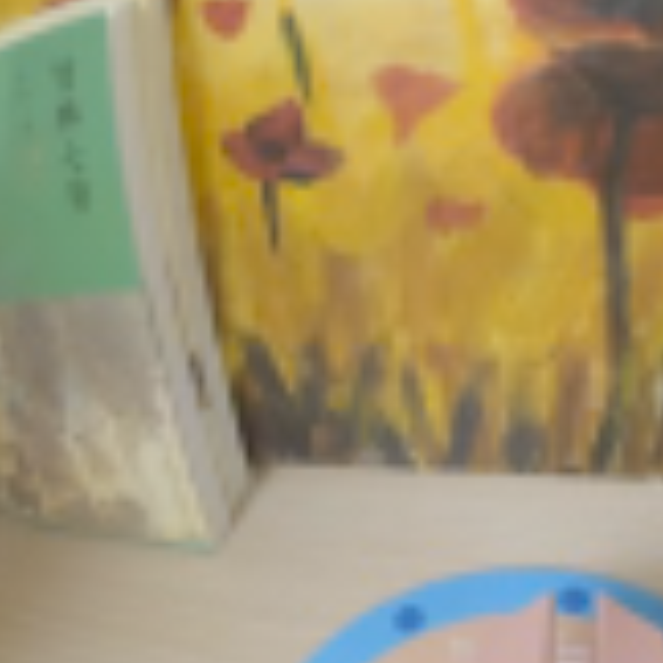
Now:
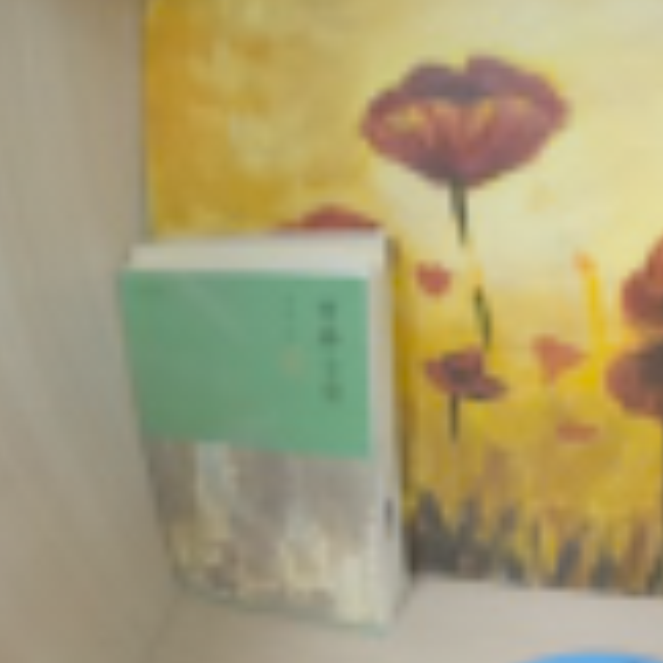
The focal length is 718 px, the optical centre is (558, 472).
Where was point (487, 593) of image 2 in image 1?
[354, 483]
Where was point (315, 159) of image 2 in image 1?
out of view
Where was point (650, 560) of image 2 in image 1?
[593, 420]
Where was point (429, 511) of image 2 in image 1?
[260, 366]
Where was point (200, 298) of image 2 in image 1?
out of view
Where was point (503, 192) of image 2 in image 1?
out of view
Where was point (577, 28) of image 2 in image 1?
out of view
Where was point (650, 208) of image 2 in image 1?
out of view
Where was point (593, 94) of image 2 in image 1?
out of view
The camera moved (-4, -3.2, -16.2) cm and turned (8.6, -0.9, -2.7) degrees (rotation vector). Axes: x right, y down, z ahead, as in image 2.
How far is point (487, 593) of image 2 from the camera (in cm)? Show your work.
In image 1: (354, 483)
Lens distortion: small
Without the rotation = (354, 483) rotated by (-8.6, 0.9, 2.7) degrees = (361, 582)
Parallax in x = 361 − 487 = -126 px
Pixels from centre = 361 − 558 = -197 px
Depth = (focal length × move right − pixels from centre × move ahead) / parallax = (718 × (-4) − (-197) × (-16.2)) / (-126) = (-2872 − 3191.4) / (-126) = -6063.4 / (-126) = 48.1 cm
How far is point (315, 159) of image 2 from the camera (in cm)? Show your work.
In image 1: out of view, so can't triangulate
Depth by eye ≈ 35.5 cm
